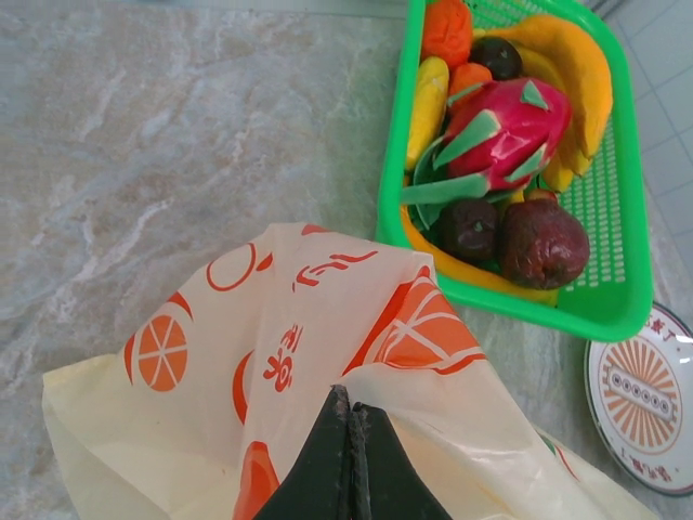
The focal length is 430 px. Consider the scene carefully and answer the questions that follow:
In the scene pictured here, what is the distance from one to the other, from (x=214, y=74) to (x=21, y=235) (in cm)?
21.1

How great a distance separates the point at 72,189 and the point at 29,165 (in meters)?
0.033

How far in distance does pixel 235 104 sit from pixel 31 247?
20.2 cm

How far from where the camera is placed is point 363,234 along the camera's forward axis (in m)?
0.395

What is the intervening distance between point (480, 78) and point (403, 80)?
0.124m

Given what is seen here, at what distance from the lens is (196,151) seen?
0.362 meters

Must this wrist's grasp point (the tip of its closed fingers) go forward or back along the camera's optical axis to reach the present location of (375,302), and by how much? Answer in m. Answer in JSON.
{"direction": "forward", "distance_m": 0.041}

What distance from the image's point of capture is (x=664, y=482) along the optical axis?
419 millimetres

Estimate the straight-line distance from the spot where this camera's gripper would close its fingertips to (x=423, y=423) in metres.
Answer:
0.020

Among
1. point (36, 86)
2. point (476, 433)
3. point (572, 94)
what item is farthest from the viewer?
point (572, 94)

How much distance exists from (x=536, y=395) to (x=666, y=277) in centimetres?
27.8

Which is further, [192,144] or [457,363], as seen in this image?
[192,144]

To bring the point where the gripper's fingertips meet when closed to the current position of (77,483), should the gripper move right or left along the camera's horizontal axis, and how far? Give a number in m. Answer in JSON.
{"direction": "left", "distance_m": 0.167}

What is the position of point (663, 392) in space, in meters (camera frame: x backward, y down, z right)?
(-0.464, 0.144, 0.352)

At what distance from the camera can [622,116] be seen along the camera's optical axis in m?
0.437

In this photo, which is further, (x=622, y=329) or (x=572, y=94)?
(x=572, y=94)

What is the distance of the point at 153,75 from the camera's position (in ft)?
1.207

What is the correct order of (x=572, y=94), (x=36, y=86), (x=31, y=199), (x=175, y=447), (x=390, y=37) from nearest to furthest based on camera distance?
(x=175, y=447), (x=31, y=199), (x=36, y=86), (x=572, y=94), (x=390, y=37)

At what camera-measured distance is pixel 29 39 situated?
34.0 centimetres

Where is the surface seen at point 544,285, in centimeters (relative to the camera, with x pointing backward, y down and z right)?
(-35.8, 2.0, 16.9)

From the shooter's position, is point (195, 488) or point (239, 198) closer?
point (195, 488)

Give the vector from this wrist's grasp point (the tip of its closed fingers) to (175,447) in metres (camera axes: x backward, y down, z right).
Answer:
(-0.165, 0.082, -0.106)

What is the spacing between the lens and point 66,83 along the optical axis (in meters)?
0.339

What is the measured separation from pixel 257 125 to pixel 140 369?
9.27 inches

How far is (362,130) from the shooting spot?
43.0 cm

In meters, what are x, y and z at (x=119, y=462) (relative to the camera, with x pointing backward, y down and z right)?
(-0.263, 0.125, -0.141)

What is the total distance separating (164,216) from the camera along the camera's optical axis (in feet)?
1.102
